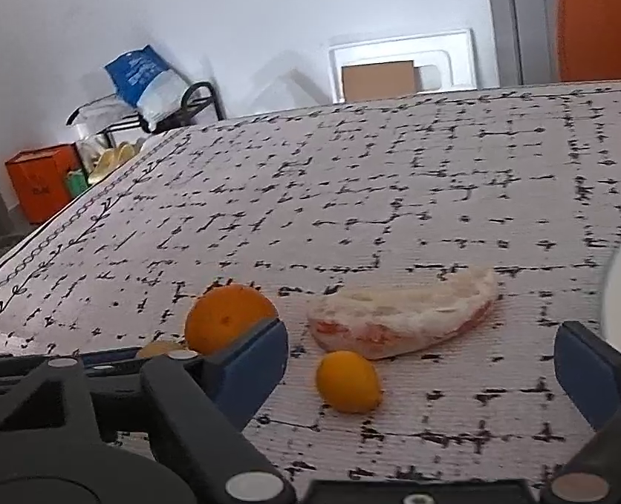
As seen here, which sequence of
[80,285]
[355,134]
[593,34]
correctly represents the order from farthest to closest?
[593,34] → [355,134] → [80,285]

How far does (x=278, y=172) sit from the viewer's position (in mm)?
422

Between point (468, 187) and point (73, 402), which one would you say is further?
point (468, 187)

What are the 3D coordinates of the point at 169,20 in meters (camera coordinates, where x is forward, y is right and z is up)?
(1.859, -0.543, 0.819)

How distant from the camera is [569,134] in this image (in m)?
0.35

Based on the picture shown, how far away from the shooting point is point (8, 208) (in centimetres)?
259.8

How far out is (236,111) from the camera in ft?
6.46

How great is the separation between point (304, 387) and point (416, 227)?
0.387 ft

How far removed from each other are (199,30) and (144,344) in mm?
1789

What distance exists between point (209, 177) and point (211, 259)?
13.8 cm

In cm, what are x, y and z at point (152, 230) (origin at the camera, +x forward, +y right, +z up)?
(39.2, -11.5, 1.4)

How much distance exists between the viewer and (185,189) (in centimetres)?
44.4

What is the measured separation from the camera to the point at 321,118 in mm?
514

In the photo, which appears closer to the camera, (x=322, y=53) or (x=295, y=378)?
(x=295, y=378)

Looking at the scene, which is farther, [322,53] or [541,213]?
[322,53]

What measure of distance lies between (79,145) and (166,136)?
1669mm

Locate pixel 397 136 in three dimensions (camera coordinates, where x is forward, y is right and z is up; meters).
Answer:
(0.425, 0.068, 0.091)

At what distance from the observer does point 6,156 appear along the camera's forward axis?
256.0cm

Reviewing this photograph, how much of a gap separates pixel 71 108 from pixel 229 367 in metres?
2.46

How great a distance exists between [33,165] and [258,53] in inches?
48.84

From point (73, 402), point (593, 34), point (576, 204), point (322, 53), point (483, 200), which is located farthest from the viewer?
point (322, 53)

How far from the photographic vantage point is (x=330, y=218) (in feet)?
1.10

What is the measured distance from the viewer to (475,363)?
213 millimetres
